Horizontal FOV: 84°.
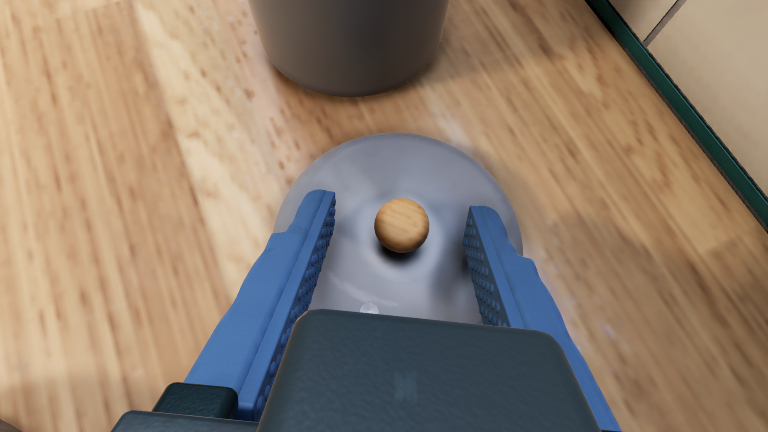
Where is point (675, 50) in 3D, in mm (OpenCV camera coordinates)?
(149, -85, 219)

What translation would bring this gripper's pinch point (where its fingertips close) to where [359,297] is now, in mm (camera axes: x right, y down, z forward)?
(-16, 32, 1)

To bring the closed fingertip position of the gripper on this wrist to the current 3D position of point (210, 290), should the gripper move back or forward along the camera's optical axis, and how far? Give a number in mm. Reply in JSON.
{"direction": "forward", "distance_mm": 24}

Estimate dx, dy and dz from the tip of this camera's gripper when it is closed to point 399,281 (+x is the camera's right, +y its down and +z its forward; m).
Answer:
(0.000, 0.026, 0.002)

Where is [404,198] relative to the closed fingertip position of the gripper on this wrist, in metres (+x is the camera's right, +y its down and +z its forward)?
(0.002, -0.007, -0.002)

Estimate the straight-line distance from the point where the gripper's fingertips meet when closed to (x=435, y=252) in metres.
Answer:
0.02

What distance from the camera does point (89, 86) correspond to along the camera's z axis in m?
0.23

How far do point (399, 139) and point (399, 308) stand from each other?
0.255 feet

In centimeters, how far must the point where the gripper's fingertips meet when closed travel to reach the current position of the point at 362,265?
2.5

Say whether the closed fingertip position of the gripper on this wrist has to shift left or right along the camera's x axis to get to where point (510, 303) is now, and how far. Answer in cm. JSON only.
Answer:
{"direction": "right", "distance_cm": 2.6}

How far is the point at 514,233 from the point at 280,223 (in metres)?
0.10

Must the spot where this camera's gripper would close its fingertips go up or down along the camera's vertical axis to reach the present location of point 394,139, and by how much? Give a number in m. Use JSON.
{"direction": "up", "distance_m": 0.036}

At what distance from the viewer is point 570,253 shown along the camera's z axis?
204 millimetres

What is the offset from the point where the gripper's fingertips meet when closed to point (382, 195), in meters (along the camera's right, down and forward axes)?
(-0.007, -0.009, 0.015)

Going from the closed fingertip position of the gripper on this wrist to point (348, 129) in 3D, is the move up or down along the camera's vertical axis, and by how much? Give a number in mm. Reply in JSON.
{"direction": "up", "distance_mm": 46}

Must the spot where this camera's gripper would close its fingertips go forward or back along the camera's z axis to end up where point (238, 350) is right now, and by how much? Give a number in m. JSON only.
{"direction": "back", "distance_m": 0.084}

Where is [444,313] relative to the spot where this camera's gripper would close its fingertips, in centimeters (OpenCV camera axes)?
(1.8, 3.8, 0.1)

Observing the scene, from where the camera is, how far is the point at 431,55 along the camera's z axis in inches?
9.18

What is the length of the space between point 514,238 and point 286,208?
99mm

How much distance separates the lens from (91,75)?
0.23 metres
